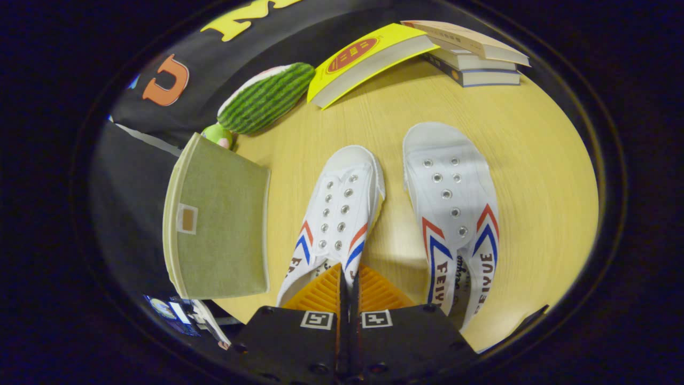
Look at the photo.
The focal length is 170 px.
watermelon-shaped plush pixel	x=267, y=96
olive-green fabric storage box position in the image	x=219, y=224
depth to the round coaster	Not in frame
